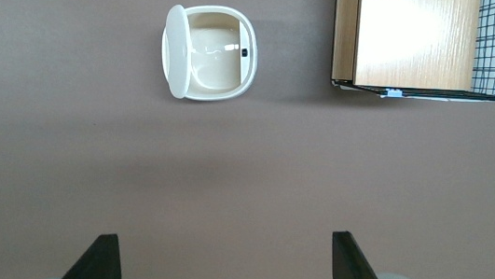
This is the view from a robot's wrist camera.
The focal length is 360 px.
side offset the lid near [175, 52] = Left 9.4cm
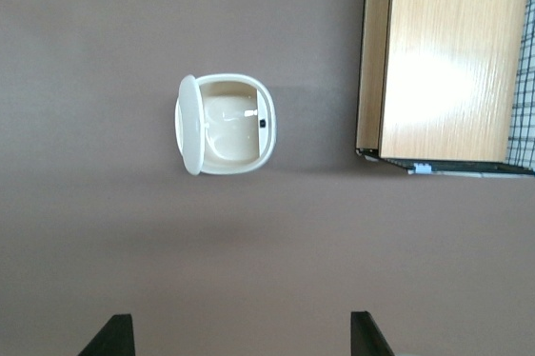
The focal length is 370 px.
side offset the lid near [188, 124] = Left 9.5cm
